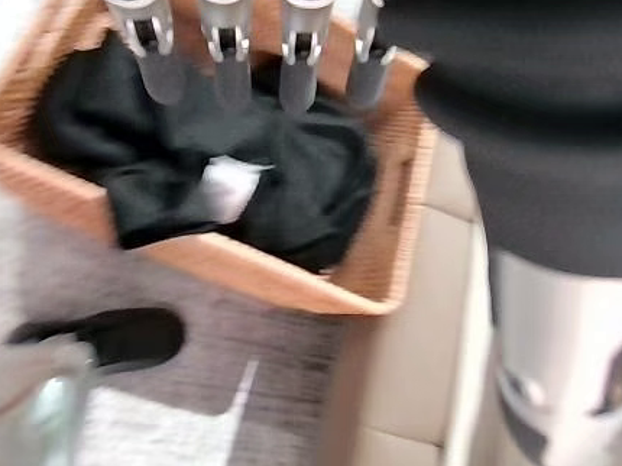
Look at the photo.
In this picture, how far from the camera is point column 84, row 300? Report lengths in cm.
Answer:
53.2
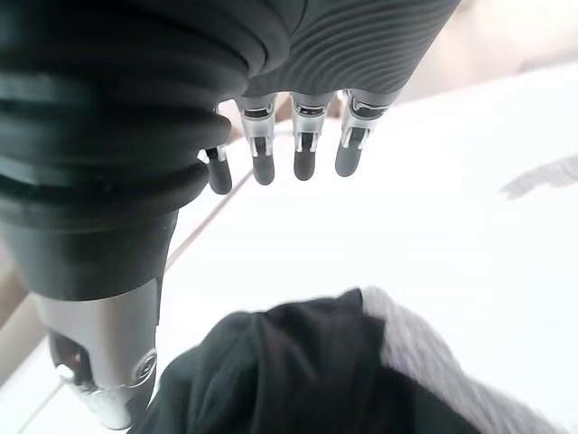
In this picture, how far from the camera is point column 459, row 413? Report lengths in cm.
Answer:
16.7
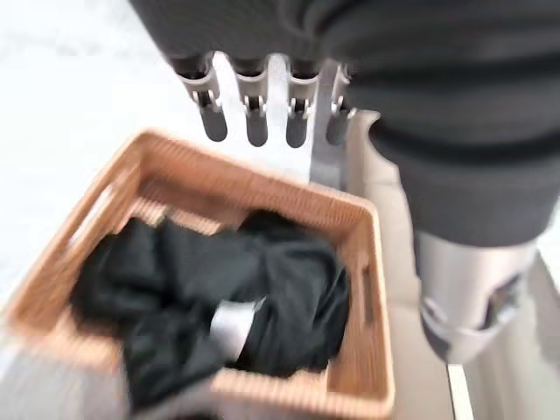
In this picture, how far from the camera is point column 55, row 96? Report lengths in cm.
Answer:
65.2
